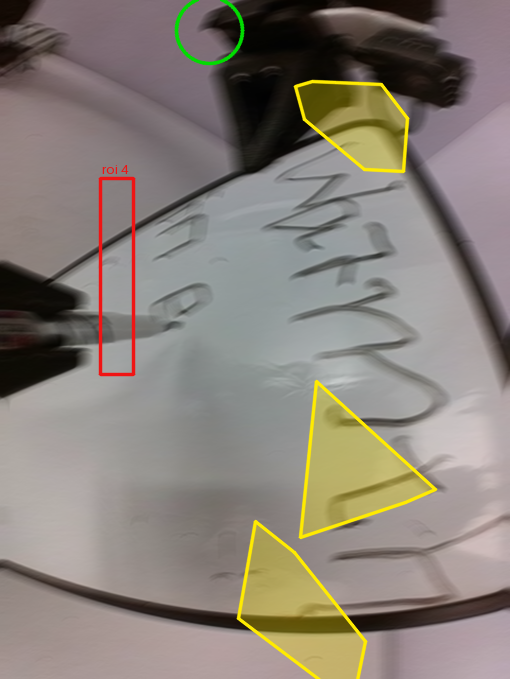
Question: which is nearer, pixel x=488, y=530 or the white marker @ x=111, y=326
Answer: Pixel x=488, y=530

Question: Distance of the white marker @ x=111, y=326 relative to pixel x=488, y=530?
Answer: Roughly 12.7 centimetres

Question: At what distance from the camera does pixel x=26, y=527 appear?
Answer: Roughly 15.8 centimetres

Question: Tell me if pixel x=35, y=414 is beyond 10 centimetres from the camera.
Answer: Yep

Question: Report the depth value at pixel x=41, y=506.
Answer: Roughly 15.9 centimetres

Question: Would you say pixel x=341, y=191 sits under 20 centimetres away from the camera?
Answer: Yep

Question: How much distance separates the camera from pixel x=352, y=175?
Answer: Roughly 15.1 centimetres

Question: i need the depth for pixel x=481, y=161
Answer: Roughly 56.2 centimetres

